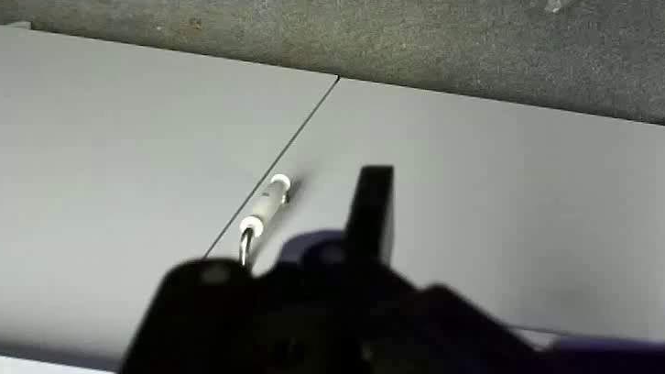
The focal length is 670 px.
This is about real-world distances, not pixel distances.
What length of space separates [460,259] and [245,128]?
1.241ft

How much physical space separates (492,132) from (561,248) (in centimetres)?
32.8

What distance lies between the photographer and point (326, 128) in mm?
862

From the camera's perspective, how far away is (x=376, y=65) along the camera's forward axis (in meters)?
1.139

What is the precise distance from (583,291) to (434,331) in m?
0.503

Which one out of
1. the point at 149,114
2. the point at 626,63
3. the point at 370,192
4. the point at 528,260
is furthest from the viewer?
the point at 626,63

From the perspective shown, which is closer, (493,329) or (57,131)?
(493,329)

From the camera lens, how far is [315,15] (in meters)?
1.128

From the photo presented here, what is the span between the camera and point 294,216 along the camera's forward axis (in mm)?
634

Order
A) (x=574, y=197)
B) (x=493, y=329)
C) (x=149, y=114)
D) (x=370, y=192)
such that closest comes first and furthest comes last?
(x=493, y=329) → (x=370, y=192) → (x=574, y=197) → (x=149, y=114)

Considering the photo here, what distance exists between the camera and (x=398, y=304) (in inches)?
3.80

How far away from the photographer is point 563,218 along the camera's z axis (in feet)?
2.207

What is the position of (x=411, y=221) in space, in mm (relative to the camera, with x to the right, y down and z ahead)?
(76, 33, 641)

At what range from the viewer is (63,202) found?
2.146ft

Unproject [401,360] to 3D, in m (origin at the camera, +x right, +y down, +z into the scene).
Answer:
(0.009, 0.023, 0.092)

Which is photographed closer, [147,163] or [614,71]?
[147,163]

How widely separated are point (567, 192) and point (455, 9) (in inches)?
17.93

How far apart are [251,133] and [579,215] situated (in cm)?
40.5

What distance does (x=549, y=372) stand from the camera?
0.079 m

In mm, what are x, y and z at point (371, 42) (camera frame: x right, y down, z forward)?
(66, -244, 1125)

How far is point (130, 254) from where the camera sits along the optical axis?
22.82 inches

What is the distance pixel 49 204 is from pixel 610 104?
848 mm

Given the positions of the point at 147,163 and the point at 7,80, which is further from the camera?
the point at 7,80
